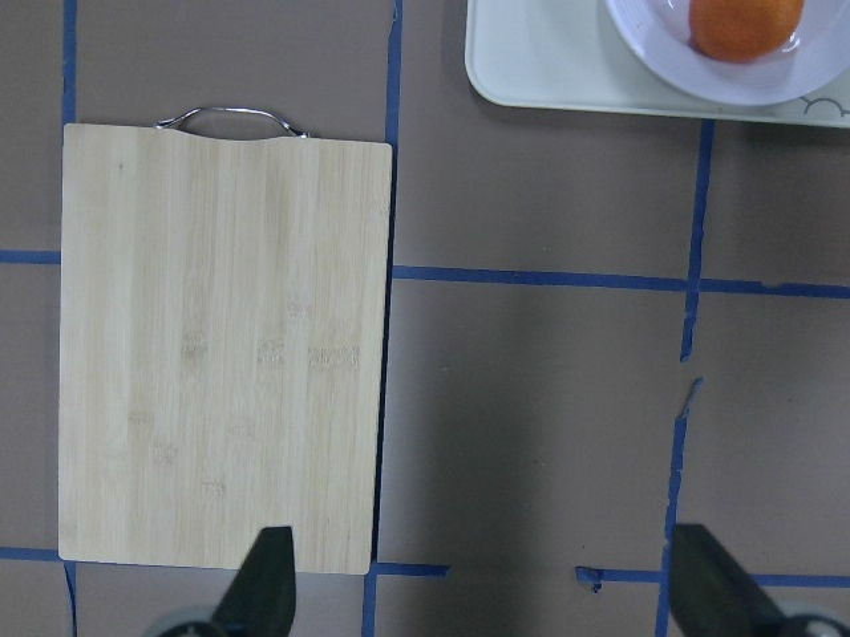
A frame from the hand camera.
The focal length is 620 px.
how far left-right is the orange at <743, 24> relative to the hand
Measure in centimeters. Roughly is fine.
right by 20 centimeters
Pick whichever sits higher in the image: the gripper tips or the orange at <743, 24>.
the orange at <743, 24>
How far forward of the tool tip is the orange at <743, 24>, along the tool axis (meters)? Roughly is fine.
0.28 meters
